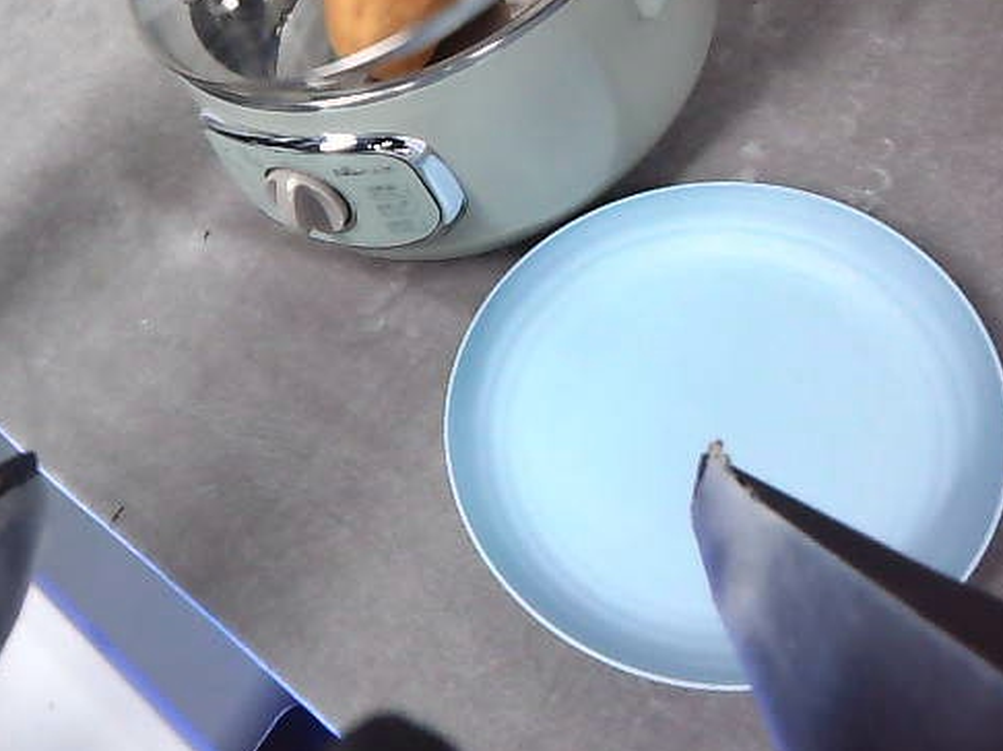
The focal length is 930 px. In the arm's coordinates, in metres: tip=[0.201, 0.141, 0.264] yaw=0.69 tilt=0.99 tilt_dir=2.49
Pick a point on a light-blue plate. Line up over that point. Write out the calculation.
Light-blue plate: pixel (758, 316)
Where the gripper would land: (600, 740)
Gap right in the image ≈ 0.086 m
Gap up in the image ≈ 0.152 m
Image right, in the arm's axes = (cos(yaw), sin(yaw)) = (cos(0.69), sin(0.69)) = (0.771, 0.637)
Image up, in the arm's axes = (-sin(yaw), cos(yaw)) = (-0.637, 0.771)
Move = gap right × image right + gap up × image up = 0.086 × (0.771, 0.637) + 0.152 × (-0.637, 0.771) = (-0.031, 0.172) m
Goal = tip + move = (0.201, 0.141) + (-0.031, 0.172) = (0.170, 0.313) m
Length of the move = √((-0.031)² + 0.172²) = 0.175 m
Lined up before the move (within 0.02 m)? 0.175 ≥ 0.02, so no
